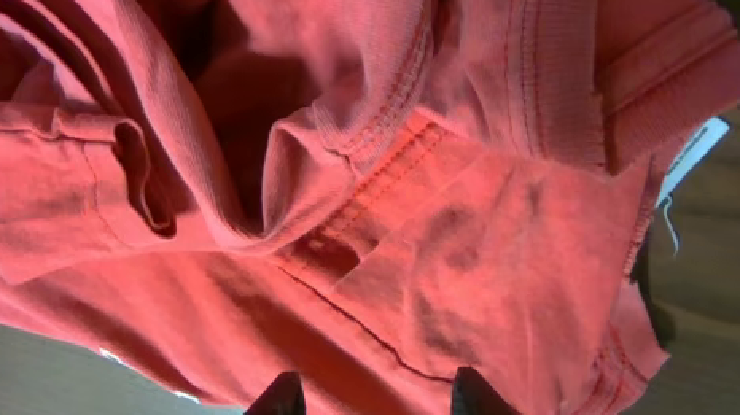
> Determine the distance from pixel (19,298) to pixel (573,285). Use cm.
21.9cm
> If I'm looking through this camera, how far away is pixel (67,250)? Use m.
0.185m
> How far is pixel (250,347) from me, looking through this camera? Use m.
0.208m
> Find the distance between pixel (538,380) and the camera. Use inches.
7.2in
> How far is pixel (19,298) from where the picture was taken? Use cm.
21.5cm
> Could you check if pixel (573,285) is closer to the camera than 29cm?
yes
